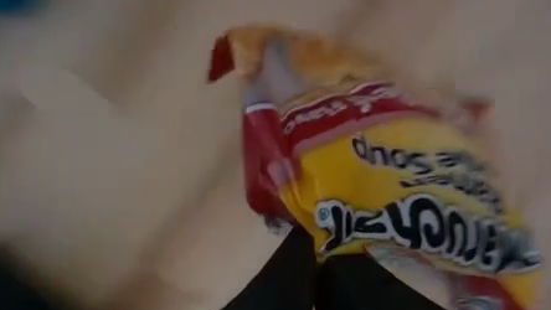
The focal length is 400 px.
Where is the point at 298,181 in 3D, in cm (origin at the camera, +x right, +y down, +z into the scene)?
(0.6, 0.7, 10.0)

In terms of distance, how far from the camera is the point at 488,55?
0.657 ft

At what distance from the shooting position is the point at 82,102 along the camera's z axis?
0.21 m

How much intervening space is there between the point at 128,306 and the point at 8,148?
110mm

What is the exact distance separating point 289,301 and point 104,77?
18.4 cm

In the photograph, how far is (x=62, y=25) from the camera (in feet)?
0.68

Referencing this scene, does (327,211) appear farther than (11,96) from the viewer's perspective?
No

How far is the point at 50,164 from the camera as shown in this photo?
0.717 feet

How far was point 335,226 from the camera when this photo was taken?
9.6 centimetres

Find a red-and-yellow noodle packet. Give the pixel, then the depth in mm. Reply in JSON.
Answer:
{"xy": [401, 203], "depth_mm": 107}

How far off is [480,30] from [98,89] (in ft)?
0.64

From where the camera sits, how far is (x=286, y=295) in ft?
0.21

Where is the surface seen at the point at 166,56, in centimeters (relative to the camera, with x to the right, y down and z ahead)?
(-5.5, -5.0, 20.8)

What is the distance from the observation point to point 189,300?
228mm

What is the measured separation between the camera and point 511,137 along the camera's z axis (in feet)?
0.68

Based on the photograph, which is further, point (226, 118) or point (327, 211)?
point (226, 118)

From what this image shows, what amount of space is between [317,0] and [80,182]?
0.16m
